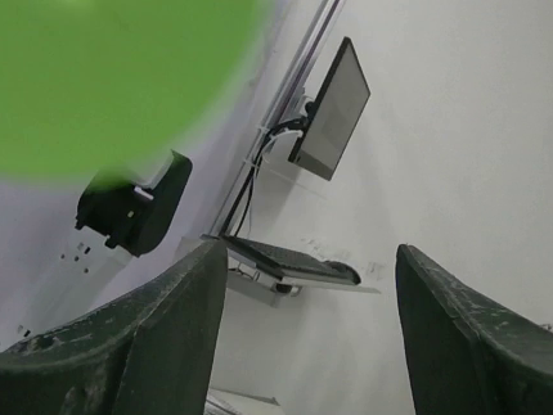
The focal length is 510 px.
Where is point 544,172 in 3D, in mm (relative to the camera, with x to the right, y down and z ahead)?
(841, -108, 1508)

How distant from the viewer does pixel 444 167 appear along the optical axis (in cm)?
128.9

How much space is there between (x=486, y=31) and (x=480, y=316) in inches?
54.04

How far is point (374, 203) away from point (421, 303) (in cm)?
110.0

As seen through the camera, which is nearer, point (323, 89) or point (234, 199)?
point (323, 89)

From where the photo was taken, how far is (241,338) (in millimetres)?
1083

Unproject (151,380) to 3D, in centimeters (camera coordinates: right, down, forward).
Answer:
(-2.2, 3.0, 9.1)

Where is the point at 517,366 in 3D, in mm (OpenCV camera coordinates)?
(34, 22, 68)

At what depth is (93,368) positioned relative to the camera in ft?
0.227

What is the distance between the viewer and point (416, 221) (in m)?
1.279

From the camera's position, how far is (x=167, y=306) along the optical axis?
9.9 centimetres

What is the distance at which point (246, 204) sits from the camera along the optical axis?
36.70 inches

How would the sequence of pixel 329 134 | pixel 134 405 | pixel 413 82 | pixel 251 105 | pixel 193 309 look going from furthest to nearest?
pixel 413 82, pixel 251 105, pixel 329 134, pixel 193 309, pixel 134 405

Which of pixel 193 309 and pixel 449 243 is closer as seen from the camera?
pixel 193 309

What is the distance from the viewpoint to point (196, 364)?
0.114 metres

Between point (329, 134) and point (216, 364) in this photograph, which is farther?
point (216, 364)

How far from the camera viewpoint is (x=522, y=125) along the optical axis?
1.415m

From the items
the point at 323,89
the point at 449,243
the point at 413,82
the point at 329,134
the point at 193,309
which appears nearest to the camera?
the point at 193,309

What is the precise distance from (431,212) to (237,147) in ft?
1.993

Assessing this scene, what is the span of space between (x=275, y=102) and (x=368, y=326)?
653mm

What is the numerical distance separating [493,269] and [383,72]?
0.729 meters

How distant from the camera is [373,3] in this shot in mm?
1078

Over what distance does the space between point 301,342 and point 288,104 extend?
56.5cm
